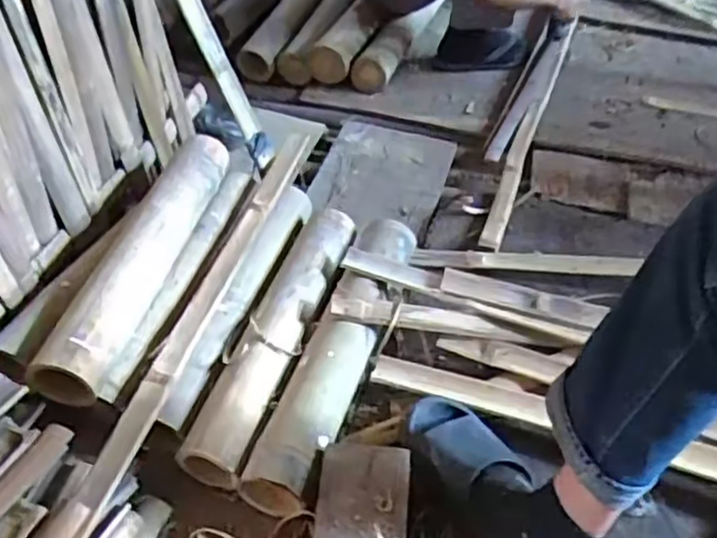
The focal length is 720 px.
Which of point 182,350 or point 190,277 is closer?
point 182,350

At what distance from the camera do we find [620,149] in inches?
58.82

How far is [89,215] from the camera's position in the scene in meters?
1.165

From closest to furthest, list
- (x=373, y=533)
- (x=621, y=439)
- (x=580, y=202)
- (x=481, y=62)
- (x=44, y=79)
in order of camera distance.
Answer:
1. (x=621, y=439)
2. (x=373, y=533)
3. (x=44, y=79)
4. (x=580, y=202)
5. (x=481, y=62)

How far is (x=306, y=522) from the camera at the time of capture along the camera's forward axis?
2.910 ft

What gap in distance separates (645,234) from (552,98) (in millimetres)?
417

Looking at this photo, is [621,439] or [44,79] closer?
[621,439]

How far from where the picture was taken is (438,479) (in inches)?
34.94

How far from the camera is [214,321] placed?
1.053 m

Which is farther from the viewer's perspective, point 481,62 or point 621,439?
point 481,62

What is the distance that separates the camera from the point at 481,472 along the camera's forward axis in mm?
853

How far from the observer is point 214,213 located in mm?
1195

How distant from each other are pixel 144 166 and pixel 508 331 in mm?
719

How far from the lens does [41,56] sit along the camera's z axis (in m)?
1.034

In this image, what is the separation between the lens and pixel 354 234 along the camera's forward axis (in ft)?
3.909

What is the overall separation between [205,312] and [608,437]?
0.585 m

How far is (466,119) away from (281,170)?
0.497 metres

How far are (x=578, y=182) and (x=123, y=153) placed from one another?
2.836 ft

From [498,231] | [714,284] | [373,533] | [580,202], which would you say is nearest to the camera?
[714,284]

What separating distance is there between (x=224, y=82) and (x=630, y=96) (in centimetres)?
94.3

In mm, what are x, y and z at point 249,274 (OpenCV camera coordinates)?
(-171, 9, 1121)

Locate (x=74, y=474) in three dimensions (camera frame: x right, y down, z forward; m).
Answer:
(-0.353, 0.256, 0.890)

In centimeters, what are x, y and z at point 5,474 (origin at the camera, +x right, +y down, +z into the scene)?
(-38.5, 22.4, 78.0)
